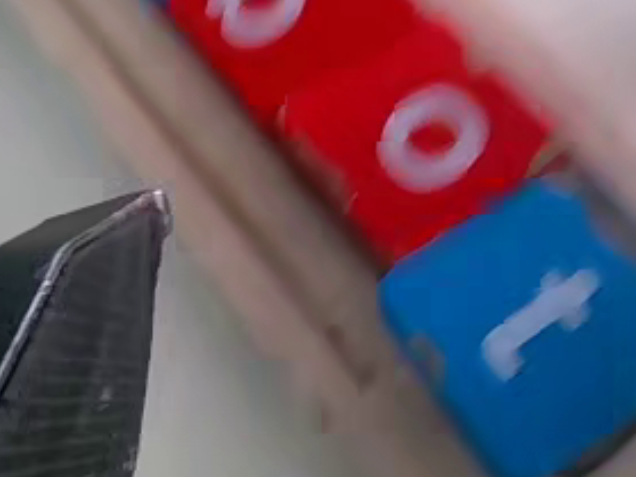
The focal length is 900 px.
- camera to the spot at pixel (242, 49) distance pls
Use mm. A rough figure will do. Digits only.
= 136
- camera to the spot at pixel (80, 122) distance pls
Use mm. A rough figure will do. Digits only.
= 148
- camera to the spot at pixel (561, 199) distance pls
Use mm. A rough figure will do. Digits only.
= 115
